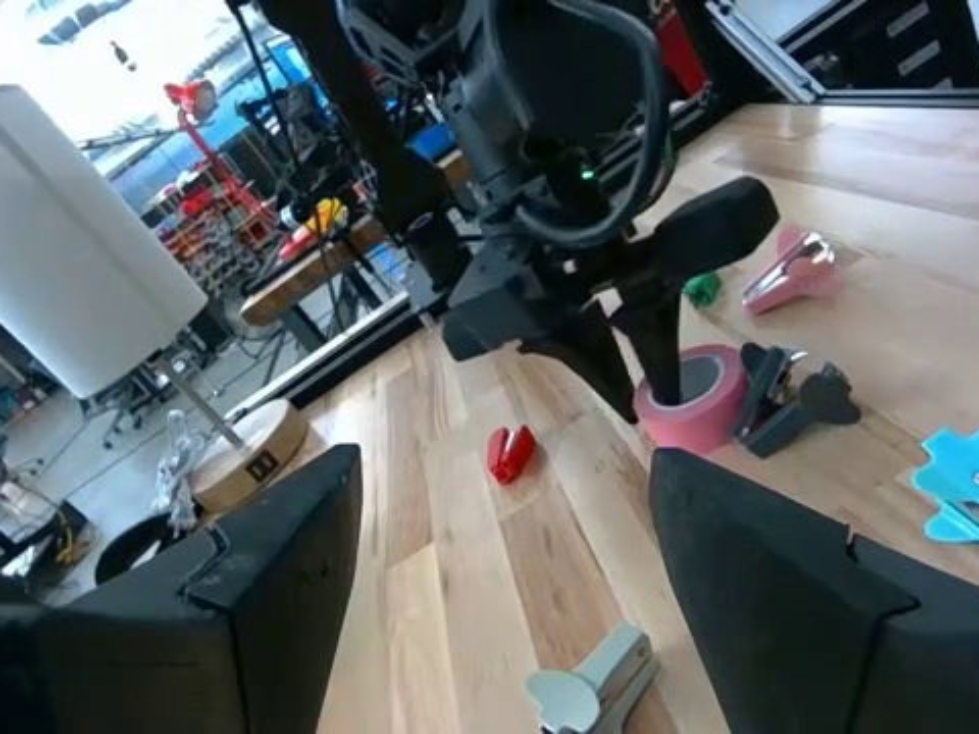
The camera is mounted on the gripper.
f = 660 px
> I'd like the distance from the camera to the pink staple remover. A rough figure will do.
Roughly 378 millimeters.
> Looking at the image, is the pink staple remover situated on the gripper's left or right?
Should be right.
